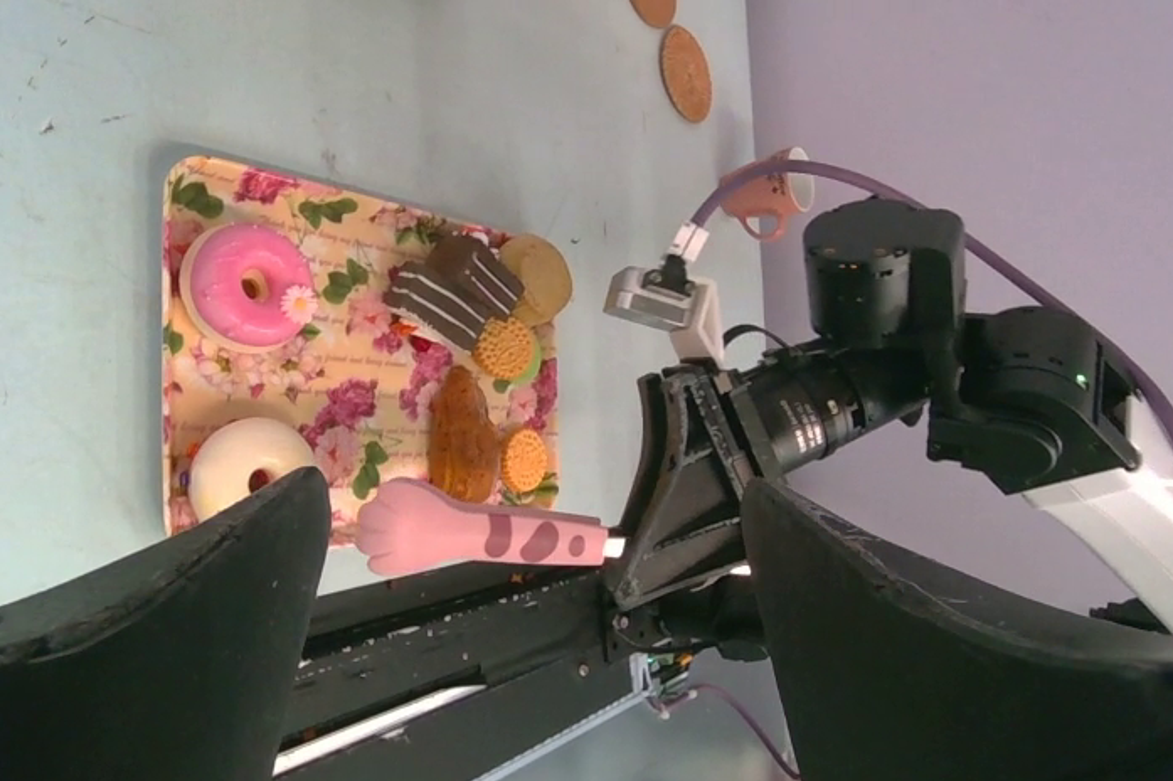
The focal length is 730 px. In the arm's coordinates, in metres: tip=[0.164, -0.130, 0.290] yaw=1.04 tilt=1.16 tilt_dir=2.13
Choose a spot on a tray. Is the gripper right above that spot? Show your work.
Tray: pixel (349, 382)
Spot straight below the gripper: (95, 471)
Gap right in the image ≈ 0.137 m
Gap up in the image ≈ 0.051 m
Image right, in the arm's axes = (cos(yaw), sin(yaw)) = (cos(1.04), sin(1.04)) = (0.506, 0.862)
Image up, in the arm's axes = (-sin(yaw), cos(yaw)) = (-0.862, 0.506)
Move = gap right × image right + gap up × image up = 0.137 × (0.506, 0.862) + 0.051 × (-0.862, 0.506) = (0.025, 0.144) m
Goal = tip + move = (0.164, -0.130) + (0.025, 0.144) = (0.189, 0.014) m
Length of the move = √(0.025² + 0.144²) = 0.146 m
Lined up (within 0.02 m)? 0.146 ≥ 0.02, so no
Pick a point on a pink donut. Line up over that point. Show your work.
Pink donut: pixel (244, 265)
Spot straight below the gripper: (95, 471)
Gap right in the image ≈ 0.057 m
Gap up in the image ≈ 0.105 m
Image right, in the arm's axes = (cos(yaw), sin(yaw)) = (cos(1.04), sin(1.04)) = (0.506, 0.862)
Image up, in the arm's axes = (-sin(yaw), cos(yaw)) = (-0.862, 0.506)
Move = gap right × image right + gap up × image up = 0.057 × (0.506, 0.862) + 0.105 × (-0.862, 0.506) = (-0.062, 0.102) m
Goal = tip + move = (0.164, -0.130) + (-0.062, 0.102) = (0.102, -0.028) m
Length of the move = √((-0.062)² + 0.102²) = 0.119 m
Already lined up (within 0.02 m)? 0.119 ≥ 0.02, so no
